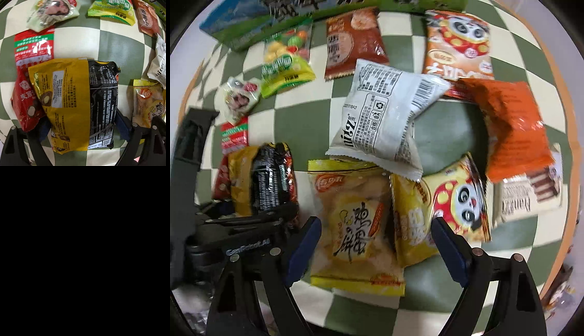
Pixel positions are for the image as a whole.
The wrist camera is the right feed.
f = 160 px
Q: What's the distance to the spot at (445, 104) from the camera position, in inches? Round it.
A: approx. 5 inches
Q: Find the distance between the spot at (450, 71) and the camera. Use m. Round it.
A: approx. 0.12 meters
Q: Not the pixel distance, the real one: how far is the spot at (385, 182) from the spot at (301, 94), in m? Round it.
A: approx. 0.13 meters
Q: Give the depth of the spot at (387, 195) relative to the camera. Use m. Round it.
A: approx. 0.13 meters
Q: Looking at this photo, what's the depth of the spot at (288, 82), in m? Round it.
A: approx. 0.14 meters
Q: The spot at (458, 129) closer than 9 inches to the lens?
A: yes
